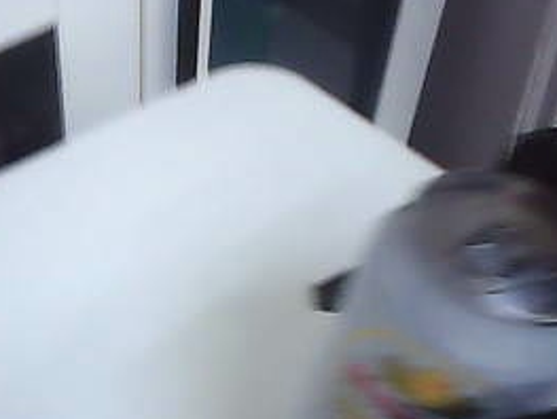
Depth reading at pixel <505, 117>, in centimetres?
108.0
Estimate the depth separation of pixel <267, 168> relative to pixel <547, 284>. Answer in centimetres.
36.2
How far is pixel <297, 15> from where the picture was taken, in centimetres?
84.3
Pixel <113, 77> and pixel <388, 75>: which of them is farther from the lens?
pixel <388, 75>
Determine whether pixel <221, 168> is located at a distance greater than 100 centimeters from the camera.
no
